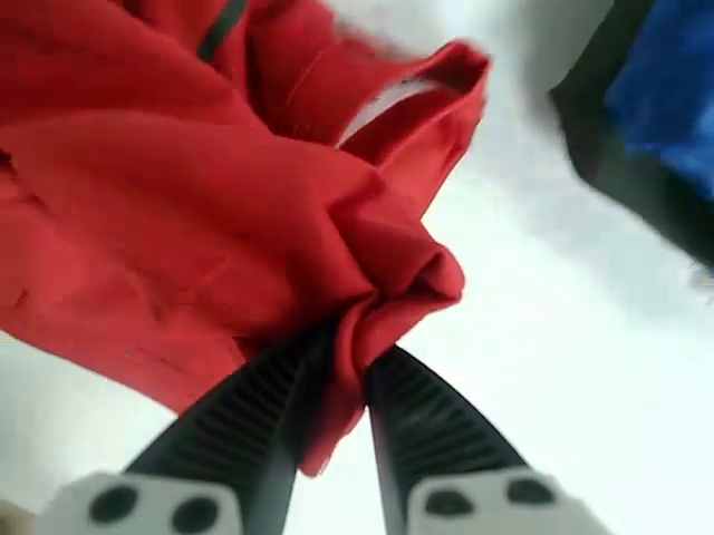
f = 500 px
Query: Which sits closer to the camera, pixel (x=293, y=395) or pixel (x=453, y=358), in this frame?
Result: pixel (x=293, y=395)
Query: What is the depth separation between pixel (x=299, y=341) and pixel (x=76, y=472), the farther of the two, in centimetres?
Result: 6.4 cm
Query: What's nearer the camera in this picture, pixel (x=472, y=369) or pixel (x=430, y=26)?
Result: pixel (x=430, y=26)
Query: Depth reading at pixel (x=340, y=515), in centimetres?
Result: 20.9 cm
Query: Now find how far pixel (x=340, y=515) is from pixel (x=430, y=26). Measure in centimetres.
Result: 19.0 cm
